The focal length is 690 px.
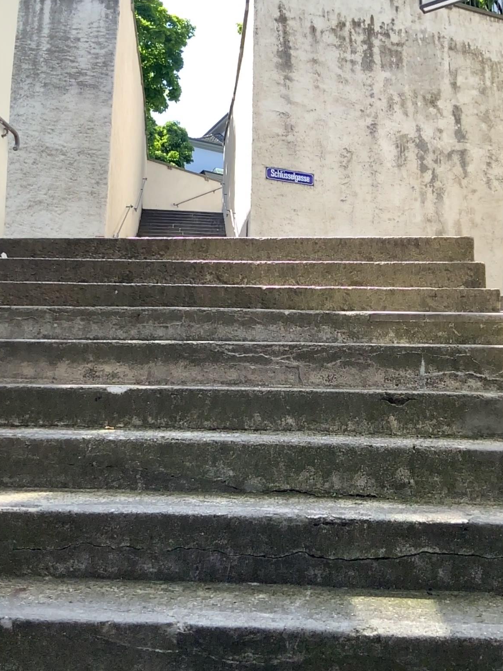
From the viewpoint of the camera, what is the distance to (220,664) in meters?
1.42

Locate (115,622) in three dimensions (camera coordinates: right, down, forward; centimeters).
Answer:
(-28, 58, 143)

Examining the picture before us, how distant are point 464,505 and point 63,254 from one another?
2767mm

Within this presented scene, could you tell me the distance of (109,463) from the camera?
209 cm

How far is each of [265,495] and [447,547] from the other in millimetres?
495

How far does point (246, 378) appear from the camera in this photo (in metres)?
2.57

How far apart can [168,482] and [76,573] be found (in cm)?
37

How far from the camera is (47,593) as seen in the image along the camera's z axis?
161 cm

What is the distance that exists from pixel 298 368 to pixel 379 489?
77 centimetres

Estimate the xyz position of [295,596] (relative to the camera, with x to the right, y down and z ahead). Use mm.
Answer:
(99, 597, 1608)

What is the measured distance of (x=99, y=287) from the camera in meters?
3.42

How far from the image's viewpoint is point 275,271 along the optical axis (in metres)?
3.58

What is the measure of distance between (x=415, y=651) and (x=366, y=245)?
2732 mm

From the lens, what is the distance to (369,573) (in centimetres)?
171

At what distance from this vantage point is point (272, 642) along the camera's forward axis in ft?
4.66

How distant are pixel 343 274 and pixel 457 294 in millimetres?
569

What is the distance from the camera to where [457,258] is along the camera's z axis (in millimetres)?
3618

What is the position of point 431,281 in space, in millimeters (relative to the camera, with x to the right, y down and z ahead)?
(890, -271, 3418)
